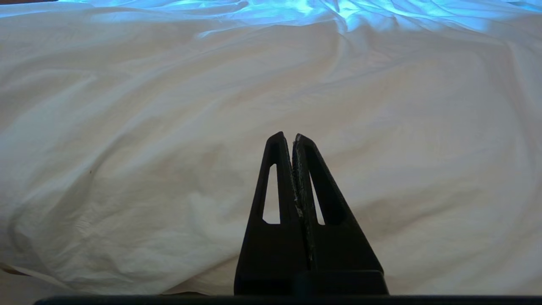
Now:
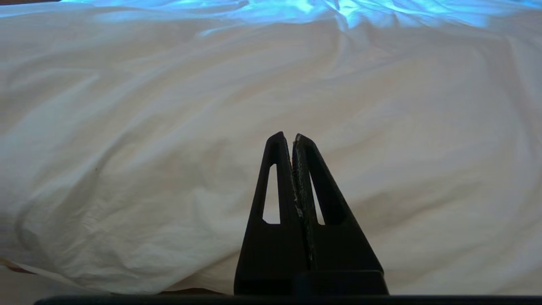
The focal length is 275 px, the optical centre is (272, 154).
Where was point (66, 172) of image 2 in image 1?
[60, 175]
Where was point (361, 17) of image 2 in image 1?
[361, 19]
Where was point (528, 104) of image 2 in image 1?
[529, 110]
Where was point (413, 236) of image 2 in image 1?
[412, 243]
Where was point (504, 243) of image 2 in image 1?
[504, 252]
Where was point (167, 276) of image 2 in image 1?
[161, 282]
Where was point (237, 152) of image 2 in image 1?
[234, 156]
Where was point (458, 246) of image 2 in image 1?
[457, 254]
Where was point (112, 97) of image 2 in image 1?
[108, 99]
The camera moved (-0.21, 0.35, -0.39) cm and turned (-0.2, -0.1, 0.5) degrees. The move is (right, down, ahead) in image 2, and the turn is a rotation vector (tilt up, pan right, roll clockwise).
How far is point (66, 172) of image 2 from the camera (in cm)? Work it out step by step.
Match in image 1: (60, 175)
Lens distortion: small
Without the rotation = (60, 175) rotated by (0.2, 0.1, -0.5) degrees = (61, 176)
Shift in x = 61 - 66 = -5 px, too small to triangulate
Depth ≈ 28.7 cm
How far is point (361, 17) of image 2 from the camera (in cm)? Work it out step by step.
Match in image 1: (361, 19)
Lens distortion: small
Without the rotation = (361, 19) rotated by (0.2, 0.1, -0.5) degrees = (360, 17)
Shift in x = 360 - 361 = -1 px, too small to triangulate
Depth ≈ 58.5 cm
